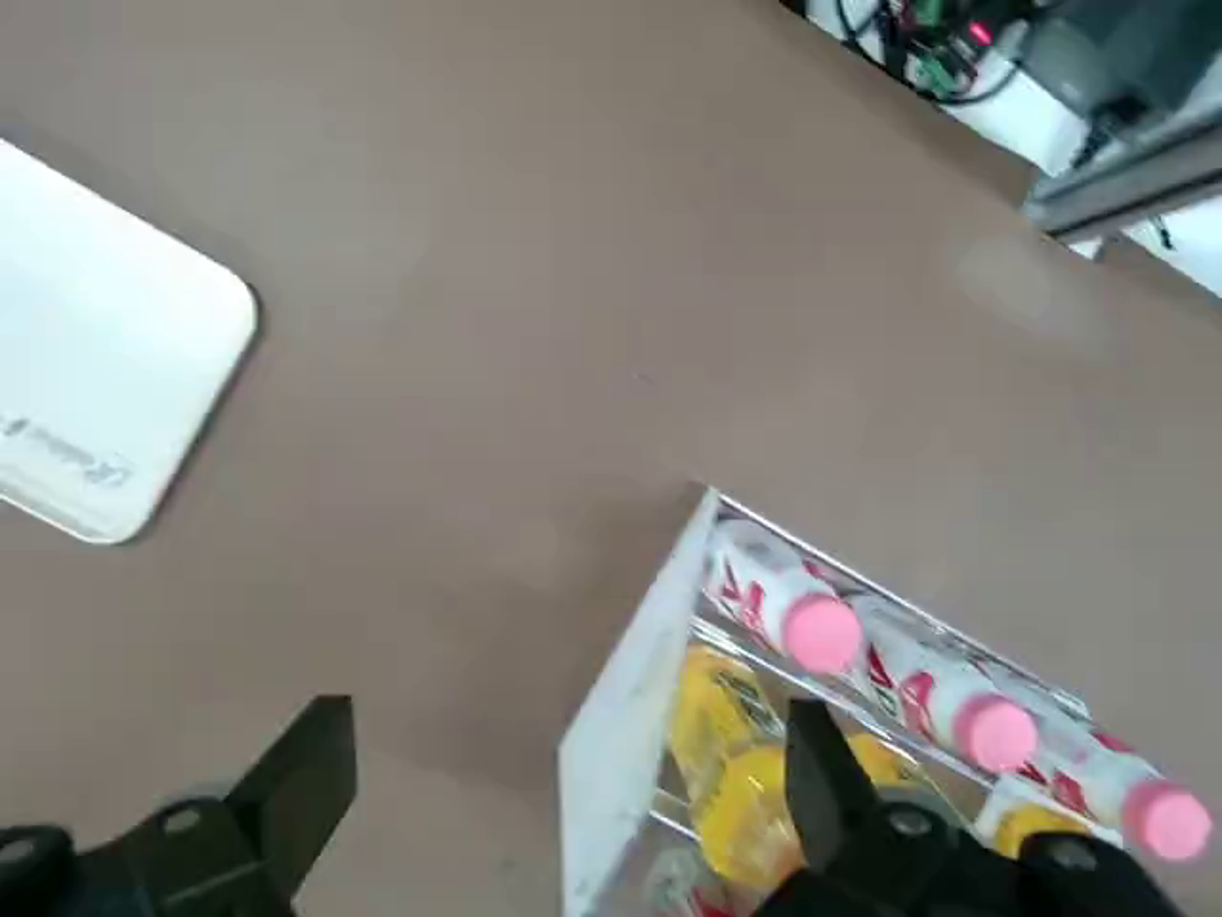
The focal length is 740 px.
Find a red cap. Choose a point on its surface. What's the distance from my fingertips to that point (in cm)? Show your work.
Where the fingertips would meet: at (575, 709), depth ≈ 15.6 cm
Red cap: at (1165, 816), depth ≈ 40.7 cm
Forward = object depth - fingertip depth = 40.7 - 15.6 = 25.1 cm
Right of the fingertips ≈ 31.4 cm
Down from the fingertips ≈ 14.2 cm
Straight-line distance = √(forward² + right² + down²) = √(25.1² + 31.4² + 14.2²) = 42.6 cm
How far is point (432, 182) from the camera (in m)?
0.54
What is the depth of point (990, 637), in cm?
60.0
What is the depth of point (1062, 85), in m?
0.57
